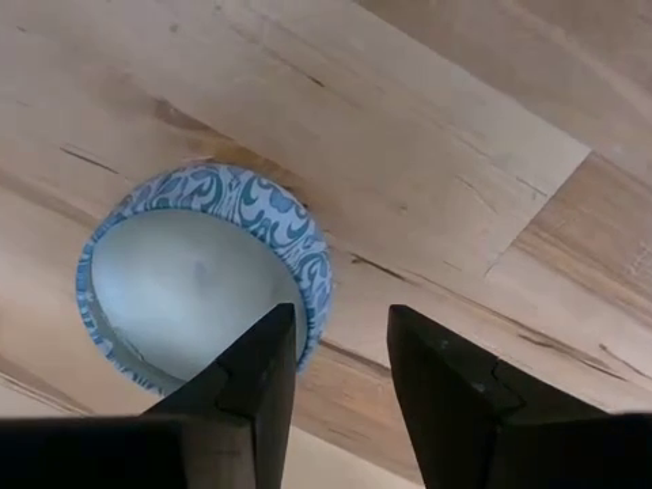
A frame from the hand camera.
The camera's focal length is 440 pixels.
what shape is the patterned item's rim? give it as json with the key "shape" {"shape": "round"}
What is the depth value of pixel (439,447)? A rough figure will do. 77 mm.
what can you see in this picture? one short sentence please a round blue and white patterned container and two dark gripper fingers over a wood-look surface.
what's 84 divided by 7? 12
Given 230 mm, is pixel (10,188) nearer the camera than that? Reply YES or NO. YES.
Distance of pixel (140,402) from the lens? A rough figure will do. 167 mm.
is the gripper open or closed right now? open
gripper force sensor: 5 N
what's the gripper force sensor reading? 5 N
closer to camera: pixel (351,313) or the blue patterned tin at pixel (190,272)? The blue patterned tin at pixel (190,272).
